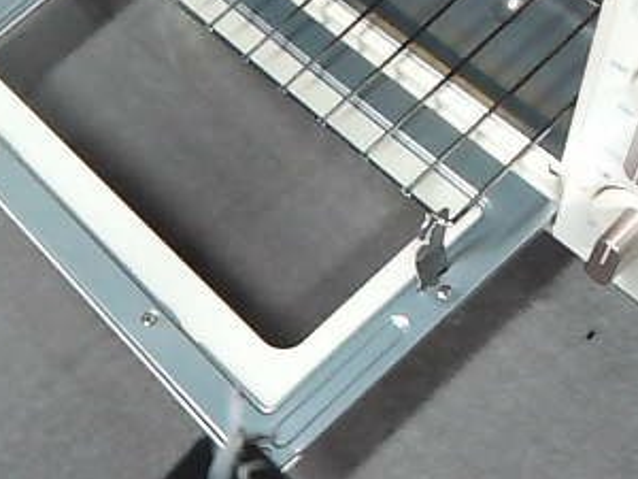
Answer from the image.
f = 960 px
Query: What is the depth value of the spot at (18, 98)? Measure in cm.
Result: 45.5 cm
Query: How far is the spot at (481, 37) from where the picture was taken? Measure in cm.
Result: 45.8 cm
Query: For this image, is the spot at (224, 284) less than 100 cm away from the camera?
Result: Yes
